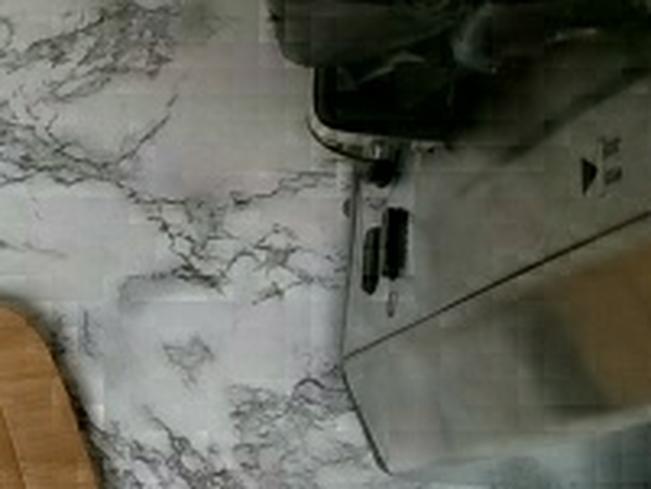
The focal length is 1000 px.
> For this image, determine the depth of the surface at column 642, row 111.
13.9 cm
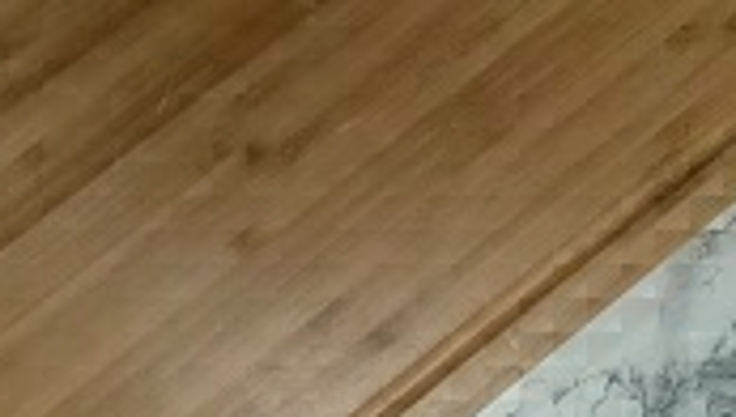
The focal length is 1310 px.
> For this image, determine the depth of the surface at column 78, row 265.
42.7 cm
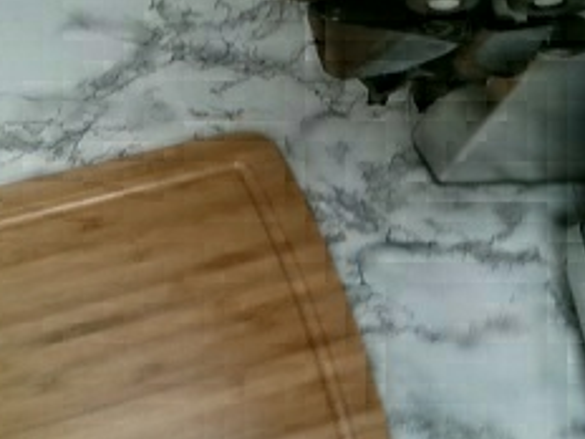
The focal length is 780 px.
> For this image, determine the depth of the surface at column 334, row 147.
44.1 cm
